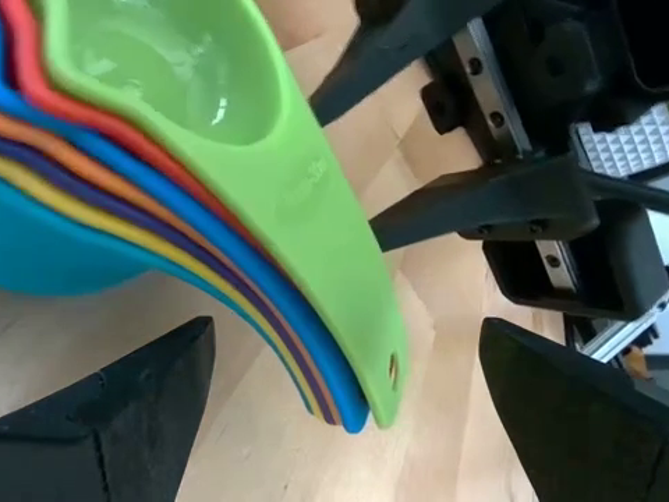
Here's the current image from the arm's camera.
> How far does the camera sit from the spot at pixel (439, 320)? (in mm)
303 millimeters
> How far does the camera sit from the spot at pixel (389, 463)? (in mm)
207 millimeters
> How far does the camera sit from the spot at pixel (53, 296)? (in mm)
116 millimeters
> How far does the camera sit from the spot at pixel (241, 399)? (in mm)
154 millimeters
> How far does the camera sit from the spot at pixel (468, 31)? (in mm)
158 millimeters
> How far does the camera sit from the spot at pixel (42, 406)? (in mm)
60 millimeters
